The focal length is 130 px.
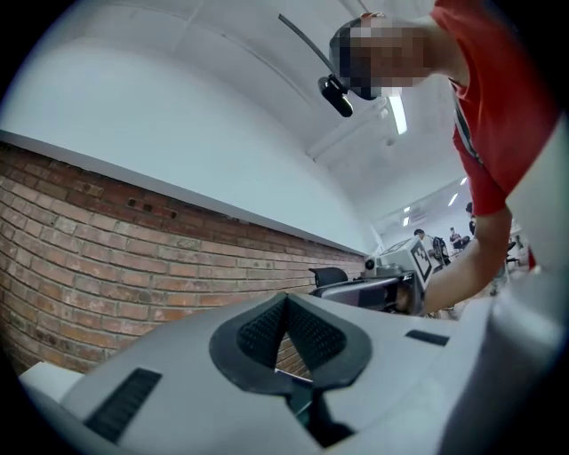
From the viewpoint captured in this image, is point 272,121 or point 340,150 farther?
point 340,150

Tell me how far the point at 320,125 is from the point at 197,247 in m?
2.37

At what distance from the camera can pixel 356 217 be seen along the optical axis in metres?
2.92

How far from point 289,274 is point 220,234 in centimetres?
53.0

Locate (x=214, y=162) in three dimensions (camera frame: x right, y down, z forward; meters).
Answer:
(-0.365, -0.340, 0.615)

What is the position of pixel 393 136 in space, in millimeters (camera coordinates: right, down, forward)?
(1930, -1613, 1714)

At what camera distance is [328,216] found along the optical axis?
1.51 m

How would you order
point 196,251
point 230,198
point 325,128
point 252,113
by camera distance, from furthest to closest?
point 325,128
point 252,113
point 230,198
point 196,251

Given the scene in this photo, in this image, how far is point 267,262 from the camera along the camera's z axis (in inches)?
31.55

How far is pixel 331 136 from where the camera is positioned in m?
1.74

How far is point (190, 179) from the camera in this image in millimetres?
486

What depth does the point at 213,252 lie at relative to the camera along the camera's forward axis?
0.59m

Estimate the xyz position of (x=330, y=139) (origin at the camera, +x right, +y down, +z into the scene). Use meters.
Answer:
(0.698, -1.347, 1.776)

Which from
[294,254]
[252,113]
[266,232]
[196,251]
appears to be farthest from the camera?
[252,113]

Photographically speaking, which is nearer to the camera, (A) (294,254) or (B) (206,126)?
(B) (206,126)

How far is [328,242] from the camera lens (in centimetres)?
132.9

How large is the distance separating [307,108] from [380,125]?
4.562ft

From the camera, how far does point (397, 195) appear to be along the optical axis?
2488 mm

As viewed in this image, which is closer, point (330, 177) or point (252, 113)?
point (252, 113)

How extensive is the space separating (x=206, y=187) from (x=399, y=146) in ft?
11.91

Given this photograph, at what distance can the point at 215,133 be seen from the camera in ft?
2.27

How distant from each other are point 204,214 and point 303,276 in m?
0.81

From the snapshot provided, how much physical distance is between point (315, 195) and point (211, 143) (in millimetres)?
1123
